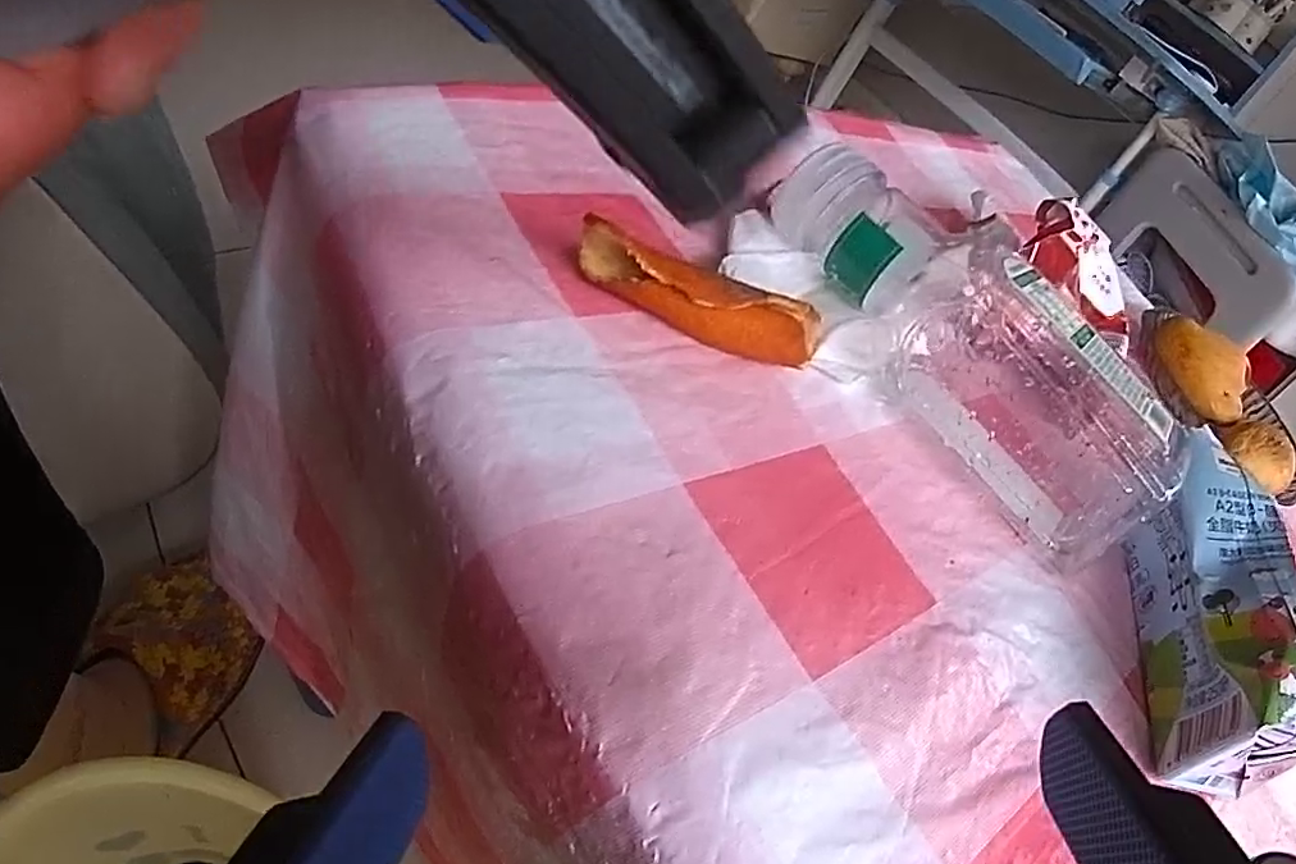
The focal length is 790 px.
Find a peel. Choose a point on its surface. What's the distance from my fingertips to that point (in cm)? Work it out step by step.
Where the fingertips would meet: at (742, 721), depth ≈ 12.9 cm
Peel: at (698, 292), depth ≈ 21.1 cm
Forward = object depth - fingertip depth = 21.1 - 12.9 = 8.2 cm
Right of the fingertips ≈ -1.1 cm
Down from the fingertips ≈ -9.5 cm
Straight-line distance = sqrt(forward^2 + right^2 + down^2) = sqrt(8.2^2 + (-1.1)^2 + (-9.5)^2) = 12.6 cm
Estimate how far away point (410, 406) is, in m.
0.167
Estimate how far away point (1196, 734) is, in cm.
19.8
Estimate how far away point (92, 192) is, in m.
0.280
